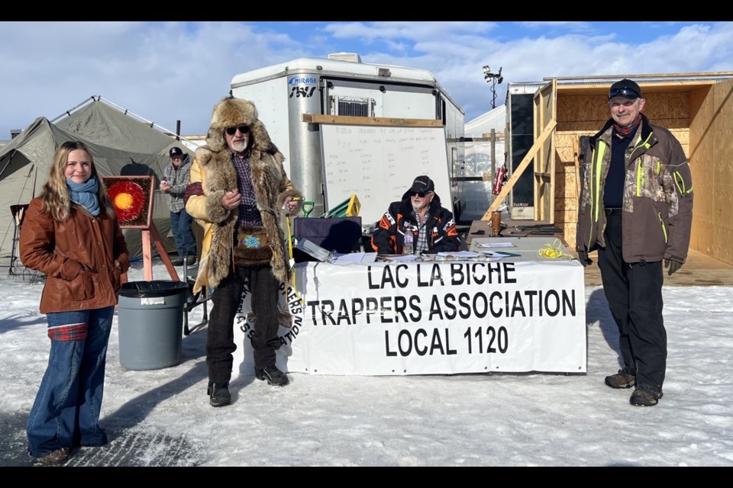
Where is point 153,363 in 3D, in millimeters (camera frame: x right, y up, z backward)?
(-1668, -937, -5375)

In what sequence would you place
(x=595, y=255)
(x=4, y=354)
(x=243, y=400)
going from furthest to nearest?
(x=595, y=255), (x=4, y=354), (x=243, y=400)

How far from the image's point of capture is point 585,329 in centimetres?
493

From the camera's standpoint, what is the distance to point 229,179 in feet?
14.9

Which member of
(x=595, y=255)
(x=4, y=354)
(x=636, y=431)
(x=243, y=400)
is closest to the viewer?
(x=636, y=431)

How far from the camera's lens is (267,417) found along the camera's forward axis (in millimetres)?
4312

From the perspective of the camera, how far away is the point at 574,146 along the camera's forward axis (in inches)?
397

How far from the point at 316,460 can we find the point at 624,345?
239 centimetres

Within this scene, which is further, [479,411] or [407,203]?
[407,203]

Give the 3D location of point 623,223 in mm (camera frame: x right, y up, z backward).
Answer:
(1655, 130, -4414)

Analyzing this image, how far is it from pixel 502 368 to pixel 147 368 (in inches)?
108

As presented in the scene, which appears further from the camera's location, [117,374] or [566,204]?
[566,204]

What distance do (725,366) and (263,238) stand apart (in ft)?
11.8

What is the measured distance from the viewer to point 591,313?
7.08 m

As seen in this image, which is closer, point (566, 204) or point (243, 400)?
point (243, 400)

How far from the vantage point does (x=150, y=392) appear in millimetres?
4895

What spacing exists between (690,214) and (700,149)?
7.41m

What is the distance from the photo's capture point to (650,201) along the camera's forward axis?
4355 millimetres

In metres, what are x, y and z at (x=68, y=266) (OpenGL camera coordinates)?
(-1.56, -0.12, -3.59)

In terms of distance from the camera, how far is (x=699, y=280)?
846 cm

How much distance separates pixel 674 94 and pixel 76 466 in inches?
421

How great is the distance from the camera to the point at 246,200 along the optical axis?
4.68m

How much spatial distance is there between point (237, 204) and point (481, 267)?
1813mm
